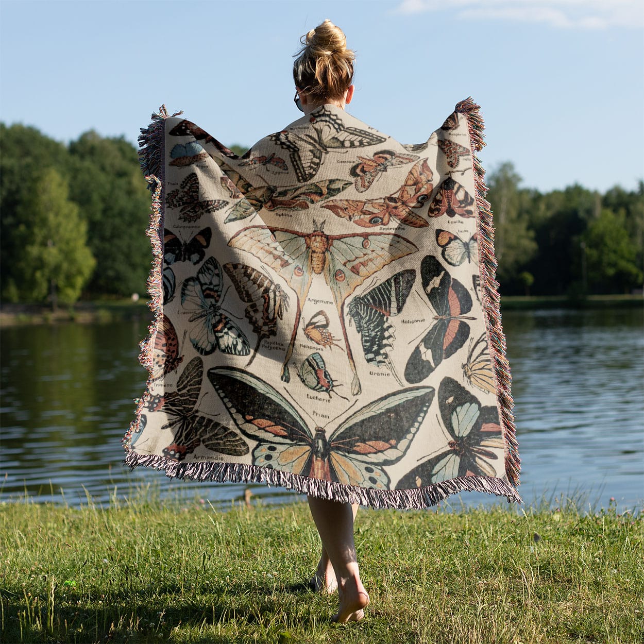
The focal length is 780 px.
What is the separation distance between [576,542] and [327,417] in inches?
65.0

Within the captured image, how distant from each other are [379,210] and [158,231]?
90cm

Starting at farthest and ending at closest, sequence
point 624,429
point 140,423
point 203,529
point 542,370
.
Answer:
point 542,370
point 624,429
point 203,529
point 140,423

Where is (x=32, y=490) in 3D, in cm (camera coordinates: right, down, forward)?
(-357, 207, 965)

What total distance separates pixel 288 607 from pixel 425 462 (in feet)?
2.51

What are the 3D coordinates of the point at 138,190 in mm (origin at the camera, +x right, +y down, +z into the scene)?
(-14537, -10448, 62219)

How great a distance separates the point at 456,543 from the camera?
3.79 meters

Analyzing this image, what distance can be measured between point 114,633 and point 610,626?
1.73 m

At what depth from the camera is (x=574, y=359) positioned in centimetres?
2369

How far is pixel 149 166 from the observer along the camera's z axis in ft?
10.8

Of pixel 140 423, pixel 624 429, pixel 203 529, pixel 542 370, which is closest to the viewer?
pixel 140 423

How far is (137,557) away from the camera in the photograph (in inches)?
143

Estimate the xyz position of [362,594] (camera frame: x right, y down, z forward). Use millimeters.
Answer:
(145, 974, 2805)

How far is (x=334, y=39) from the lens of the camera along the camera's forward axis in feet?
10.1

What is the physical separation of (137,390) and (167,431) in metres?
16.1

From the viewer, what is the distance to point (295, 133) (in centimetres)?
310

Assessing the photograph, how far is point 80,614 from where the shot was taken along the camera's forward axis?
2986 mm

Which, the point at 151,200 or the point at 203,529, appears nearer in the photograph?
the point at 151,200

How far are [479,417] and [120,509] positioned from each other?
4.03m

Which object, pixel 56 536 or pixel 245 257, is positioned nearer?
pixel 245 257

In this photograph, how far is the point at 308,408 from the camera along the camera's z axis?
294cm

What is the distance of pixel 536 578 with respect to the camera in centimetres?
322

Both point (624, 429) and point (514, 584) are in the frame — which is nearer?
point (514, 584)
